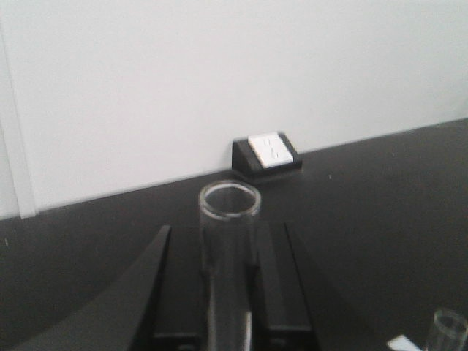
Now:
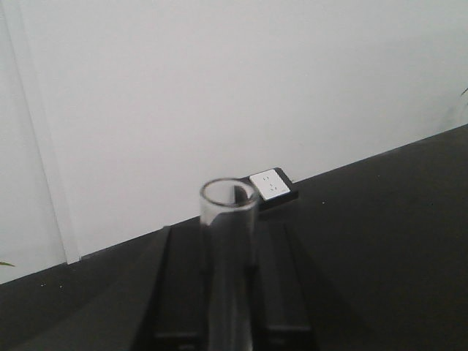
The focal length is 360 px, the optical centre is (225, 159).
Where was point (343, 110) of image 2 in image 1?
[360, 77]
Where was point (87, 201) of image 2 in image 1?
[50, 145]
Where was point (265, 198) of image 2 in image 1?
[265, 166]
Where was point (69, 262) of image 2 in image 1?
[22, 217]
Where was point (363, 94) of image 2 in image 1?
[383, 62]
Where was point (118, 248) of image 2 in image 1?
[85, 205]
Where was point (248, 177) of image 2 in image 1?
[246, 138]
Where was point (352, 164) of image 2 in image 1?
[362, 141]
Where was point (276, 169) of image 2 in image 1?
[279, 133]
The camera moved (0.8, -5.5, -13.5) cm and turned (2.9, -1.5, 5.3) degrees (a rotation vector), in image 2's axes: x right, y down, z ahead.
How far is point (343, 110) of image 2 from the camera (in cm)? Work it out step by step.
Same point in image 1: (360, 77)
Lens distortion: small
Without the rotation = (360, 77) rotated by (-2.9, 1.5, -5.3) degrees = (362, 83)
Parallax in y = 83 − 110 = -27 px
Pixels from centre = 83 − 159 = -76 px
Depth = (focal length × move down − pixels from centre × move ahead) / parallax = (360 × (-5.5) − (-76) × (-13.5)) / (-27) = (-1980 − 1026) / (-27) = -3006 / (-27) = 111.3 cm
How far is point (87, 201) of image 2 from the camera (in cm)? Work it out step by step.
Same point in image 1: (50, 145)
Lens distortion: small
Without the rotation = (50, 145) rotated by (-2.9, 1.5, -5.3) degrees = (62, 179)
Parallax in x = 62 − 87 = -25 px
Pixels from centre = 62 − 225 = -163 px
Depth = (focal length × move right − pixels from centre × move ahead) / parallax = (360 × 0.8 − (-163) × (-13.5)) / (-25) = (288 − 2200.5) / (-25) = -1912.5 / (-25) = 76.5 cm
